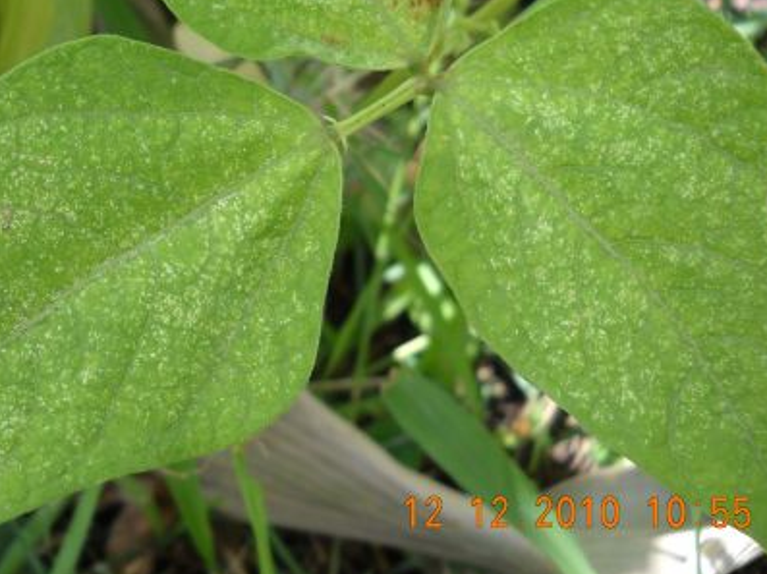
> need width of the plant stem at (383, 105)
Around 0.2 centimeters
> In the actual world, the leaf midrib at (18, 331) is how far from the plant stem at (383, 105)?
Around 5.5 centimeters
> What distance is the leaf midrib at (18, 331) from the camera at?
Around 24.3 centimeters
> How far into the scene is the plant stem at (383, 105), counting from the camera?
Around 25.5 centimeters
